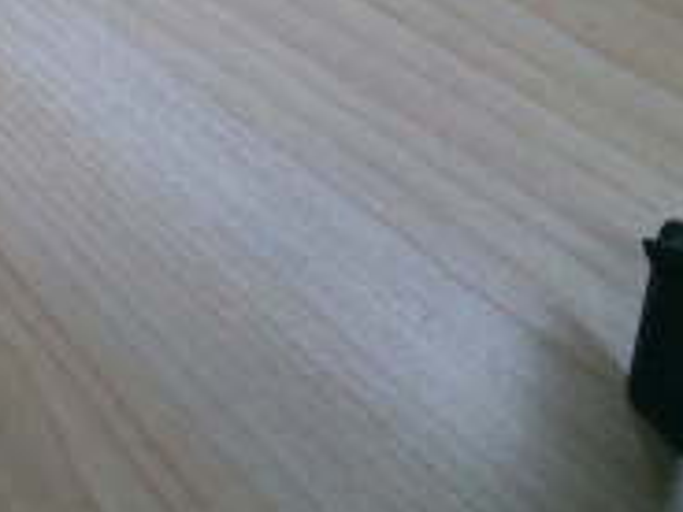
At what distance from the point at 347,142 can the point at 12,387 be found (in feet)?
0.18

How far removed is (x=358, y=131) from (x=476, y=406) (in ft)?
0.13

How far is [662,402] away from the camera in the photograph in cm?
9.4

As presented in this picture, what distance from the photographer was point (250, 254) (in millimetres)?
104

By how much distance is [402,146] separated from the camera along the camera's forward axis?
0.11 meters

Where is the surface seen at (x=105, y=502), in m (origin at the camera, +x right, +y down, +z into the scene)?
(-0.026, 0.028, 0.089)

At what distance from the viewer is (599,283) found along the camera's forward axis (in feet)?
0.37

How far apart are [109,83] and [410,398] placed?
0.192 feet

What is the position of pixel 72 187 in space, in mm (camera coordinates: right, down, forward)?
(-36, -9, 103)

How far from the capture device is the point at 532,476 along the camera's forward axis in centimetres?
10.0

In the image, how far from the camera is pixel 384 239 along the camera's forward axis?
0.356 feet

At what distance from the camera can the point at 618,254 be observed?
11.4 cm

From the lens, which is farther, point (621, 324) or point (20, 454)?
point (621, 324)

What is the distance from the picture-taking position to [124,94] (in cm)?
11.0

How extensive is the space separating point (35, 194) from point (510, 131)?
0.07 metres

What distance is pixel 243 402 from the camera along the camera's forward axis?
0.10 metres

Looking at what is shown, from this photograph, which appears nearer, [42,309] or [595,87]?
[42,309]

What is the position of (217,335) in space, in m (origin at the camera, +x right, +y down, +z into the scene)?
(-0.015, 0.010, 0.099)

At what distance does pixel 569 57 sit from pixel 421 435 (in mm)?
62

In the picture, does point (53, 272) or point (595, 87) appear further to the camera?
point (595, 87)
